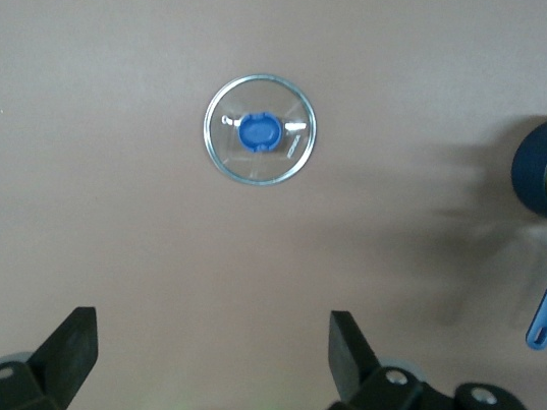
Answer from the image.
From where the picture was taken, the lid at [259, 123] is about 56.2 cm away.
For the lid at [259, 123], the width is 17.3 cm.
